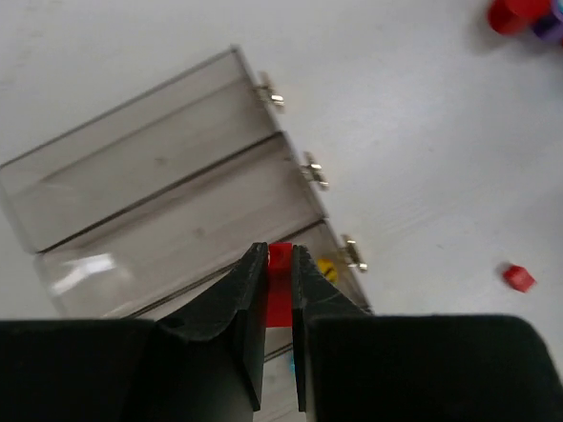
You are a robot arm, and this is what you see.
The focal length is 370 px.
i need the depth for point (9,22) 0.366 meters
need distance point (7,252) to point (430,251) 0.410 meters
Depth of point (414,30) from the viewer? 0.359 meters
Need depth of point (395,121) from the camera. 0.359 meters
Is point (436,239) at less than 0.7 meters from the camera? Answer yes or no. yes
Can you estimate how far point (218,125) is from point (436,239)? 0.238 meters
